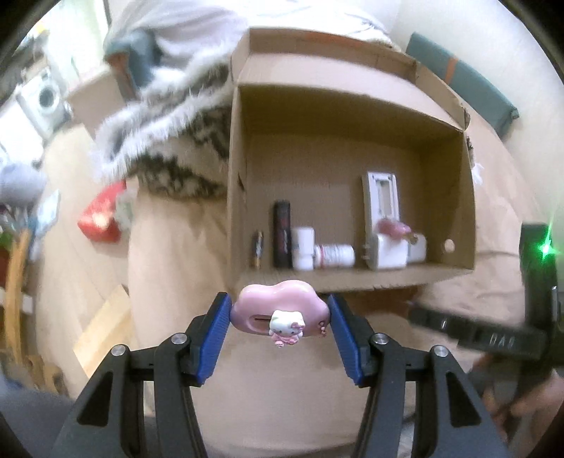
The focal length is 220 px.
(1) Could you work out the distance between the surface at (309,396) and the surface at (278,195)?
Solution: ~24.2 centimeters
(2) Could you work out the distance between the surface at (324,286) and the surface at (361,80)?
Solution: ~23.9 centimeters
(3) Could you work out the distance between the surface at (100,293) and the surface at (164,75)?
Solution: ~83.6 centimeters
(4) please estimate depth for the surface at (100,293)
Solution: ~64.3 centimeters
(5) the depth at the surface at (164,75)?
Solution: ~24.2 centimeters
(6) Let me know the depth of the surface at (361,80).
Solution: ~19.5 centimeters
